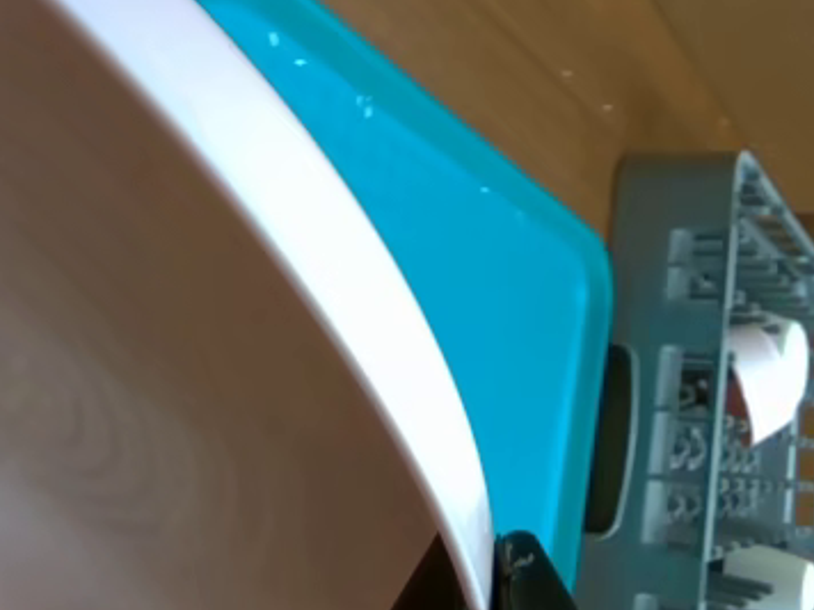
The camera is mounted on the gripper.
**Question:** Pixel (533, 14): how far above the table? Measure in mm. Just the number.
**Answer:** 0

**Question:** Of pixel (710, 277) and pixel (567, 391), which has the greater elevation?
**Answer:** pixel (710, 277)

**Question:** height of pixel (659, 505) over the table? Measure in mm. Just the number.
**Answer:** 57

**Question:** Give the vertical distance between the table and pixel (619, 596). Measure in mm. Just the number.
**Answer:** 33

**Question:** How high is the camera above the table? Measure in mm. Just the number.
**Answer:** 266

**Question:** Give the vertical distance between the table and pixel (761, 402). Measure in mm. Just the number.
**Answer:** 100

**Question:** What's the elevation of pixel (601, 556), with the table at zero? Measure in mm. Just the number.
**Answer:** 17

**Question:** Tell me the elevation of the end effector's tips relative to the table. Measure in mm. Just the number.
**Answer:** 212

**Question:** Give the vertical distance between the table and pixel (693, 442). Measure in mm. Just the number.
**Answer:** 79

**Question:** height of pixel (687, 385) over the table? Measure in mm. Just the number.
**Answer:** 72

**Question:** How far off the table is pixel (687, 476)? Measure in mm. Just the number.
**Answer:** 77

